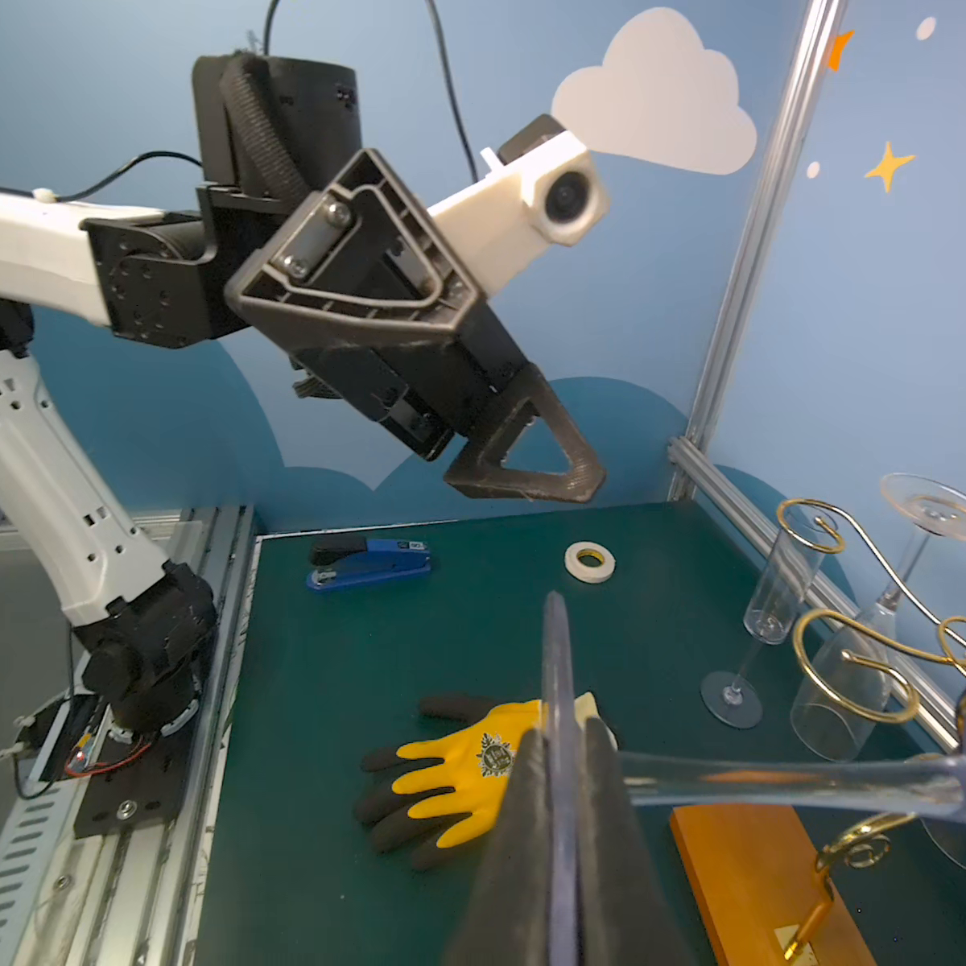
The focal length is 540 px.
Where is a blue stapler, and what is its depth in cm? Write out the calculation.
Location: (349, 561)
Edge pixels: (312, 566), (426, 547)
Apparent size = sqrt((426 - 312)**2 + (566 - 547)**2) = 116 px
Real size ~ 14.3 cm
Distance = focal length * real size / apparent size = 540 * 14.3 / 116 = 66.6 cm
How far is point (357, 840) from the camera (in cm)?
46.2
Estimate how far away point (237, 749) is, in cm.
51.2
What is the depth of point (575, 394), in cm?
88.2
